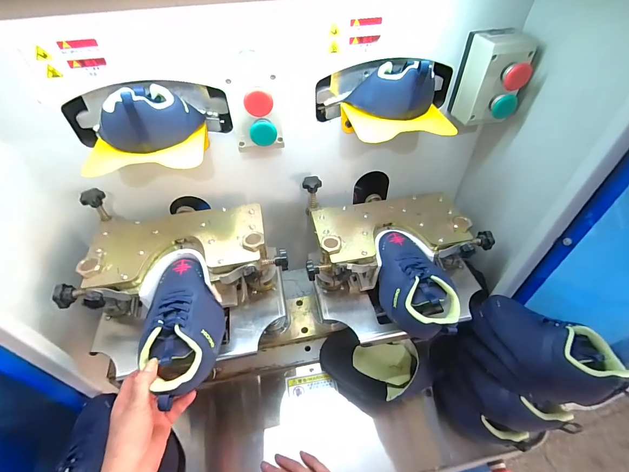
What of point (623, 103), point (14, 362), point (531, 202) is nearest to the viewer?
point (623, 103)

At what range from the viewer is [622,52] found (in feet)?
1.18

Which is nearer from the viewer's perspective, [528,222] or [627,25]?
[627,25]

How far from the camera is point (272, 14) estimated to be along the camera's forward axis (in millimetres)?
417

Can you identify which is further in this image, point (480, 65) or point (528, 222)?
point (528, 222)

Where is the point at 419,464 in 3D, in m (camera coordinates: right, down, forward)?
(0.240, 0.519, 0.710)

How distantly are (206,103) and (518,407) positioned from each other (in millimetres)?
673

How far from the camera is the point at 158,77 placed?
17.82 inches

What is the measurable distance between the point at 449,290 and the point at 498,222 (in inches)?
10.21

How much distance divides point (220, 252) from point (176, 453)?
355mm

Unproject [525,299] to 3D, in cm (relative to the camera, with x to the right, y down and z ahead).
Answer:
(39.4, 11.9, 58.3)

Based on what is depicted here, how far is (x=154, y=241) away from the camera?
530 mm

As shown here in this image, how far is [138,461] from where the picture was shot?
358mm

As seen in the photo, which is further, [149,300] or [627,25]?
[149,300]

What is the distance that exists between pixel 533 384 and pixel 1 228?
0.83 meters

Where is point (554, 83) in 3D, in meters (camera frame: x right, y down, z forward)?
(0.358, -0.228, 0.466)

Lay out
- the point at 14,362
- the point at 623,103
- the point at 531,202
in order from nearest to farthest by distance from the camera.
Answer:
the point at 623,103, the point at 14,362, the point at 531,202

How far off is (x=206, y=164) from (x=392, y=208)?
14.42 inches

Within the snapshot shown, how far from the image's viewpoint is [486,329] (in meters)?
0.52

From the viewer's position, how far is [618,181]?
0.41 metres

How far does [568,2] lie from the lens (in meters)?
0.43

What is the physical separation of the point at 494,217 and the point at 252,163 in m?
0.50

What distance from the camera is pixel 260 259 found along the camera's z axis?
0.50 metres
